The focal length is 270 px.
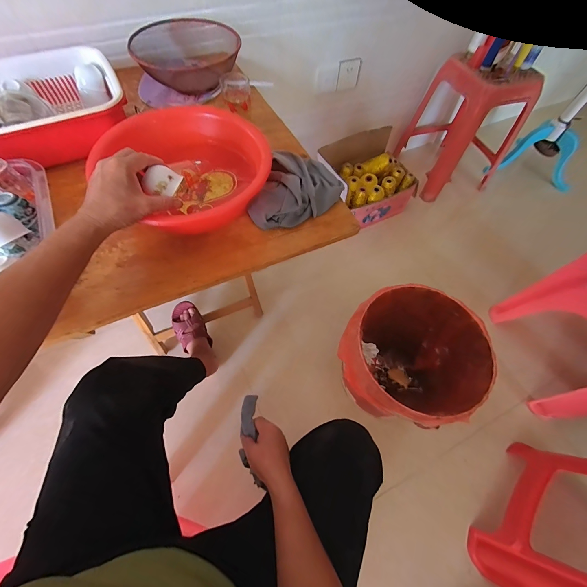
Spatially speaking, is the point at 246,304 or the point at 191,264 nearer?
the point at 191,264

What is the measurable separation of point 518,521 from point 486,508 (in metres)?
0.089

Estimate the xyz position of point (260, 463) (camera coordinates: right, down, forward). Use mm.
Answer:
(-50, 260, 418)

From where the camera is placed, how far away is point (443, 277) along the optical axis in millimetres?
1089

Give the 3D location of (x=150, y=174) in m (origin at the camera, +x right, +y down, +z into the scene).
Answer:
(-0.197, -0.165, 0.378)

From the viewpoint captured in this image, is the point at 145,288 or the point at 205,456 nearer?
the point at 145,288

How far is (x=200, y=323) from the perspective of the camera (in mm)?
840

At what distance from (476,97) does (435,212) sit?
0.711 m

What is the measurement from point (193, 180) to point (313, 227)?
222 millimetres

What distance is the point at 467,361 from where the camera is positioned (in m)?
0.702

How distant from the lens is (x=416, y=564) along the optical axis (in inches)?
27.15

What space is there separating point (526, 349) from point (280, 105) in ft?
3.938

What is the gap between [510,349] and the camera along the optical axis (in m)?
1.004

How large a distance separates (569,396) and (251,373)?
91.2 cm

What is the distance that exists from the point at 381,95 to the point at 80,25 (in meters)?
0.977

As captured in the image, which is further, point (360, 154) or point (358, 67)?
point (360, 154)

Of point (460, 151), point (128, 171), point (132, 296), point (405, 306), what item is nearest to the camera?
point (128, 171)

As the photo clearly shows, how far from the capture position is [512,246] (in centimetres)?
136.1

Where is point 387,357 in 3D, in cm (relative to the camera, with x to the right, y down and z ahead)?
(30.5, 20.7, 88.9)

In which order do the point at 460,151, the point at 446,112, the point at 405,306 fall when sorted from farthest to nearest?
1. the point at 446,112
2. the point at 460,151
3. the point at 405,306

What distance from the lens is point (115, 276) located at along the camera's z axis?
1.356 ft

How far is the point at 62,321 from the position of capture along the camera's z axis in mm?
372

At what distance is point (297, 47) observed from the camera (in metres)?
0.820
